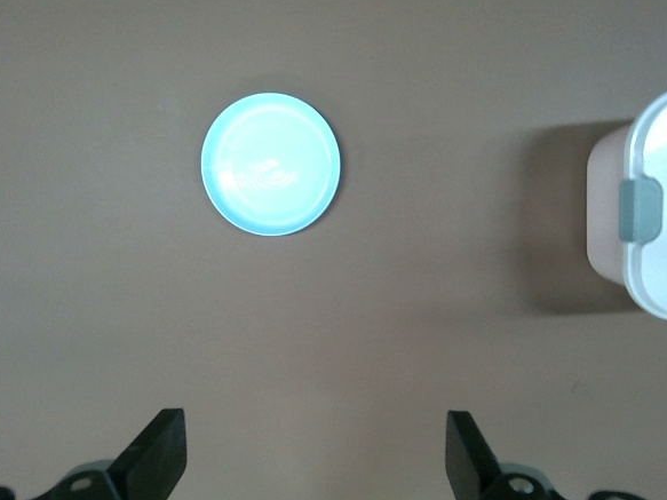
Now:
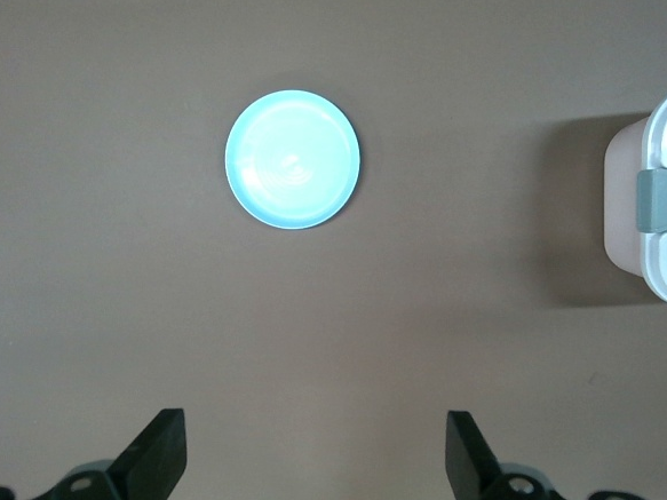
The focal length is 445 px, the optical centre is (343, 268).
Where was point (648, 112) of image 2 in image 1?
[630, 120]
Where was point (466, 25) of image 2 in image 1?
[448, 29]
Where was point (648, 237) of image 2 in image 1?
[630, 247]
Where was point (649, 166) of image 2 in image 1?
[631, 175]
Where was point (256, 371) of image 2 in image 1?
[234, 381]
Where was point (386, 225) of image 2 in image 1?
[367, 232]
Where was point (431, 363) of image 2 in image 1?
[413, 372]
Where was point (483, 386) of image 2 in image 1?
[465, 395]
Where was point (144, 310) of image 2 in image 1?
[118, 319]
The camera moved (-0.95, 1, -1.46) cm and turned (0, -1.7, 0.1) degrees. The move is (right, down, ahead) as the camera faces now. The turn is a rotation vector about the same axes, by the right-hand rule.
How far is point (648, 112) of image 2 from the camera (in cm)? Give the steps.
Match in image 1: (630, 120)
Lens distortion: small
With the camera's turn undone = (630, 120) rotated by (0, 1.7, -0.1) degrees = (649, 117)
Parallax in y = 117 − 112 = 5 px, too small to triangulate
Depth ≈ 58.4 cm
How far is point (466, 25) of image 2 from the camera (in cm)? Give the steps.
Match in image 1: (448, 29)
Lens distortion: small
With the camera's turn undone = (448, 29) rotated by (0, 1.7, -0.1) degrees = (462, 27)
Parallax in x = 462 − 466 = -4 px, too small to triangulate
Depth ≈ 58.2 cm
